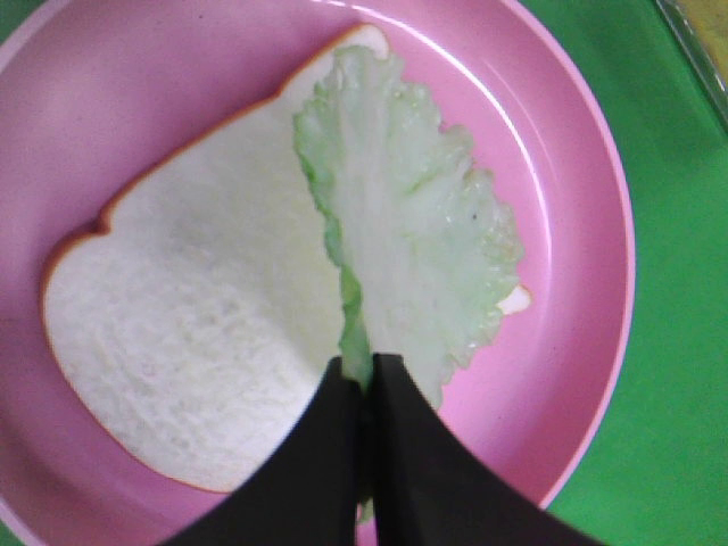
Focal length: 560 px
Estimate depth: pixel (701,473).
25.8 centimetres, roughly.
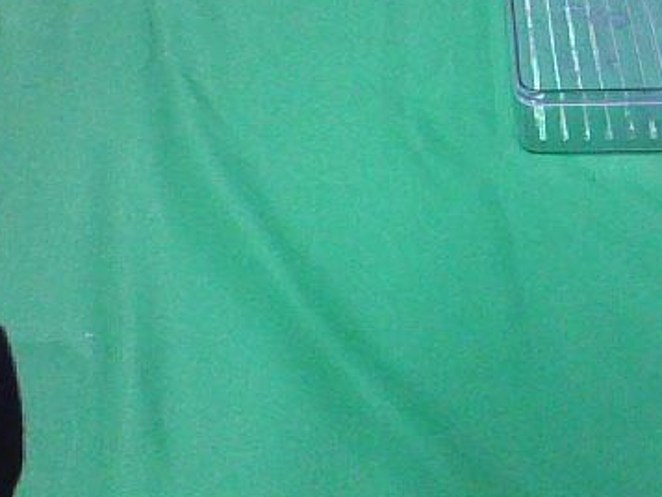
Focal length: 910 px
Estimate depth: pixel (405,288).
40.9 centimetres, roughly.
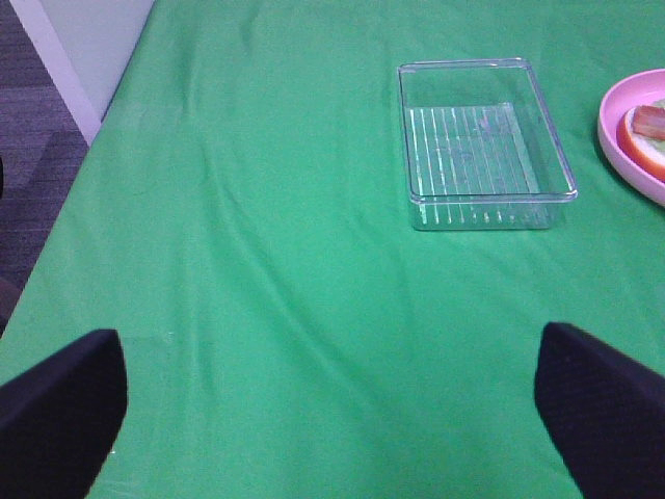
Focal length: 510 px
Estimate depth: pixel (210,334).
39.6 centimetres, roughly.
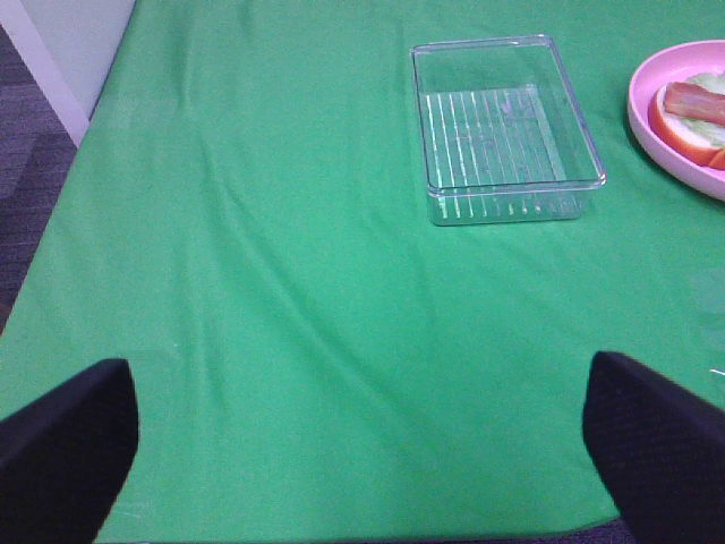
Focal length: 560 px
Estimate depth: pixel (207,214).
48.0 centimetres, roughly.
